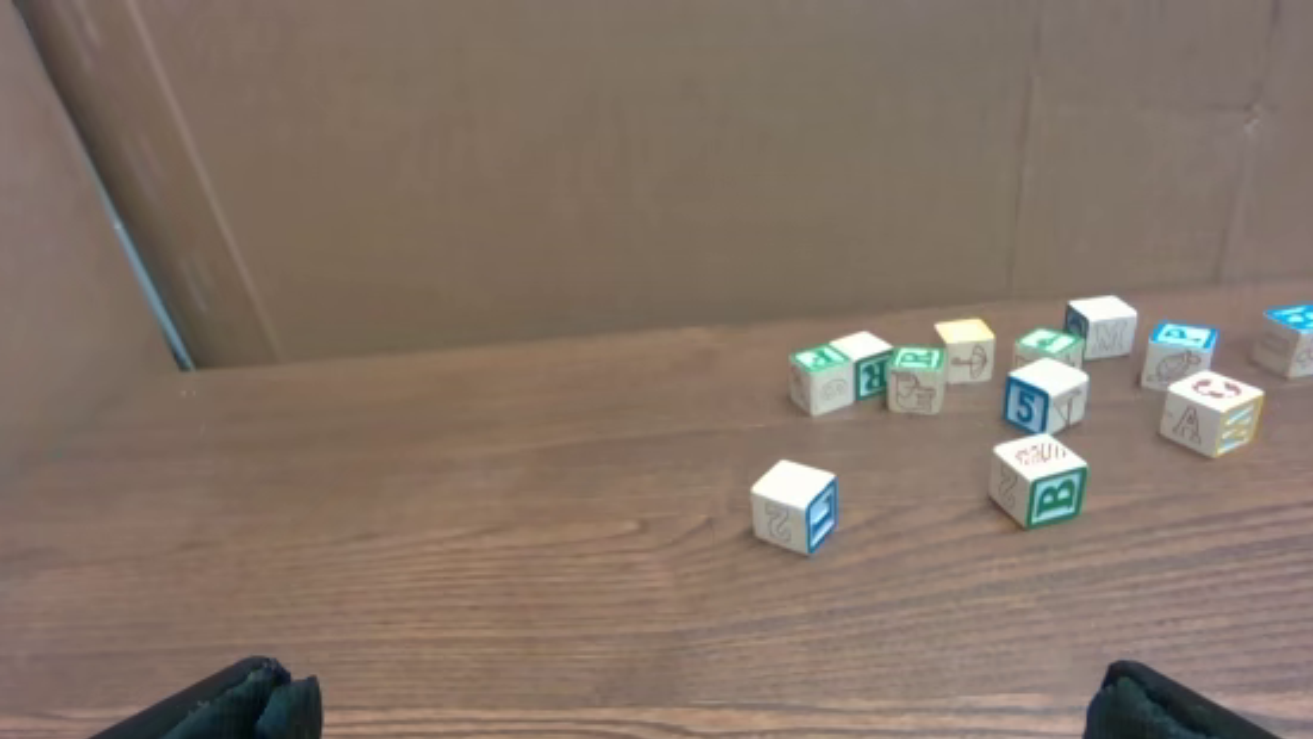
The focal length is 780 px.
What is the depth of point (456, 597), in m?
0.377
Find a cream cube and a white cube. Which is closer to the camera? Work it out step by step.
Cream cube: pixel (1214, 406), depth ≈ 38.2 cm
White cube: pixel (1299, 346), depth ≈ 43.8 cm
Comparison: 38.2 < 43.8
Closer: cream cube
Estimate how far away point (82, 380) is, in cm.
66.1
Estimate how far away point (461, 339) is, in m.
0.702
